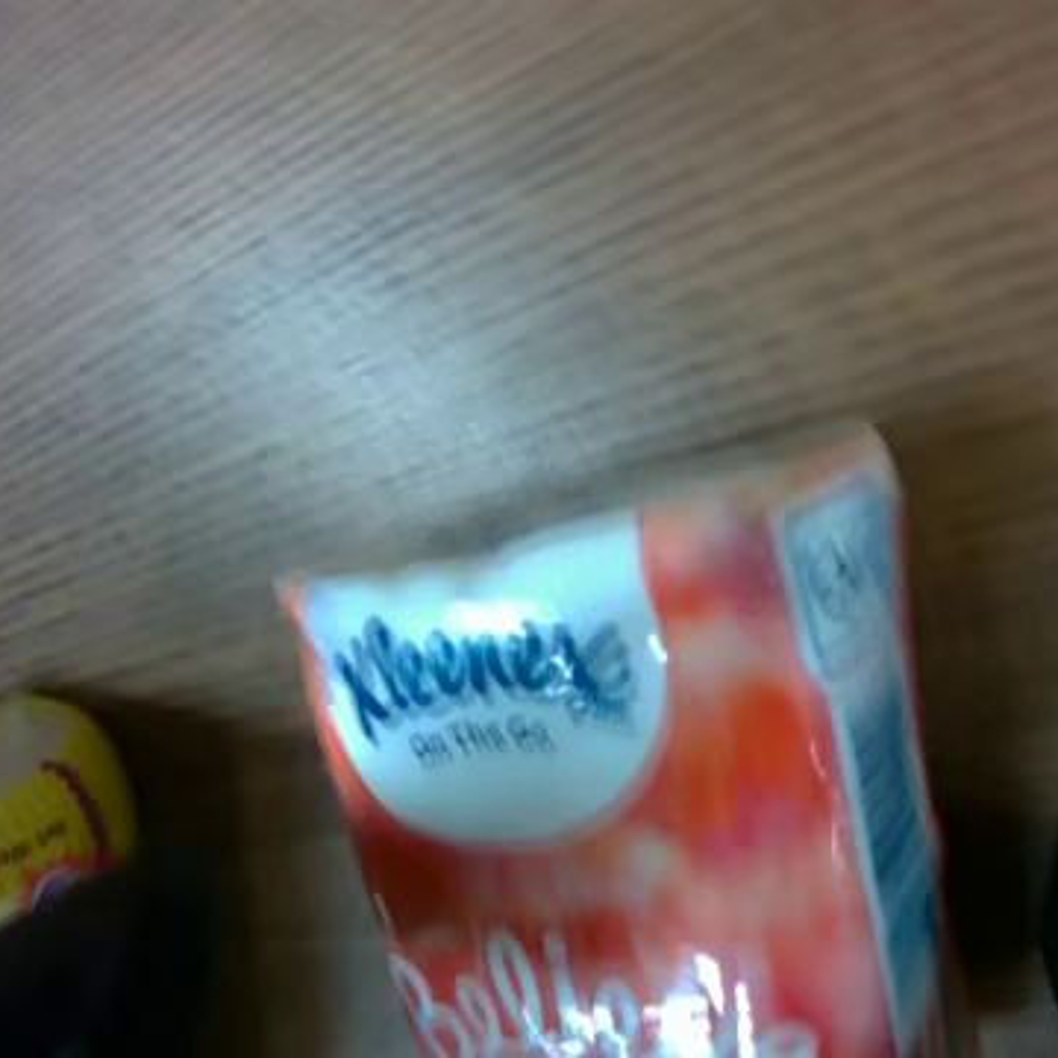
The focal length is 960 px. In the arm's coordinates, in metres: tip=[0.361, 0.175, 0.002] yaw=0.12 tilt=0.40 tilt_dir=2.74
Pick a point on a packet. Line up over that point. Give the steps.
Packet: pixel (665, 900)
Where the gripper would land: (632, 875)
Offset right in the picture ≈ 0.009 m
Offset up in the picture ≈ 0.009 m, ignoring height (the point only appears below the landing spot because of the viewpoint)
Picture right, in the arm's axes = (cos(yaw), sin(yaw)) = (cos(0.12), sin(0.12)) = (0.993, 0.120)
Picture up, in the arm's axes = (-sin(yaw), cos(yaw)) = (-0.120, 0.993)
Move = offset right * picture right + offset up * picture up = 0.009 * (0.993, 0.120) + 0.009 * (-0.120, 0.993) = (0.008, 0.010) m
Goal = tip + move = (0.361, 0.175) + (0.008, 0.010) = (0.369, 0.185) m
Length of the move = sqrt(0.008^2 + 0.010^2) = 0.013 m
Lined up to begin with (within 0.02 m)? 0.013 < 0.02, so yes
